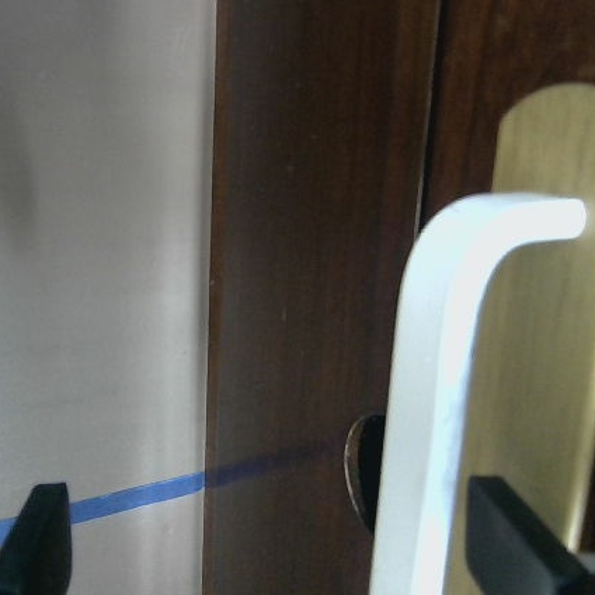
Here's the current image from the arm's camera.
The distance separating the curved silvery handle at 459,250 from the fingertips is 8 centimeters.
